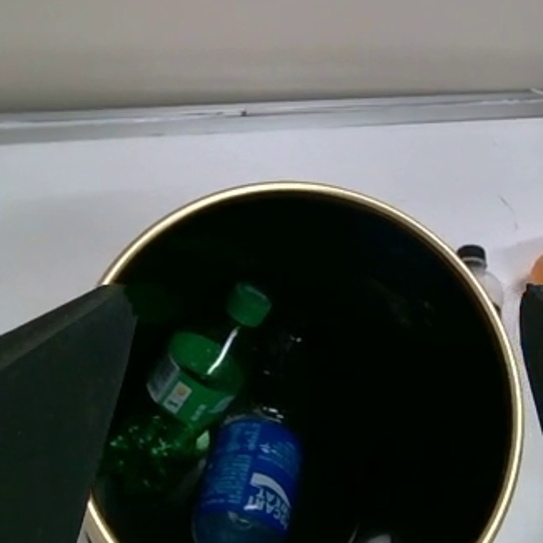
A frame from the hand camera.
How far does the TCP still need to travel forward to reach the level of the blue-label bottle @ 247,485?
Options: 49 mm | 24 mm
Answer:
49 mm
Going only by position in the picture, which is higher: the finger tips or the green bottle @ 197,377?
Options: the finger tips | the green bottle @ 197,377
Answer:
the finger tips
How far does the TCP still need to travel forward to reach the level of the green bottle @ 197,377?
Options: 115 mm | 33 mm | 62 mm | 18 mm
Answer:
115 mm
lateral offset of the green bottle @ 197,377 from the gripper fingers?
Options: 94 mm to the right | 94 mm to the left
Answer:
94 mm to the left
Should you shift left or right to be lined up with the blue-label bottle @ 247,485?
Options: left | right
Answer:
left
